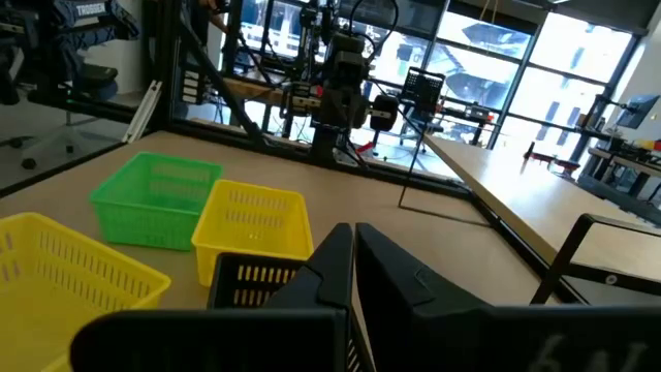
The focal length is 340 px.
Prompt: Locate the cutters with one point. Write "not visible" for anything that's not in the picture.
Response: not visible

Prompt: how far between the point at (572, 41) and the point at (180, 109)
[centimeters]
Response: Between the point at (572, 41) and the point at (180, 109), the distance is 365.1 cm.

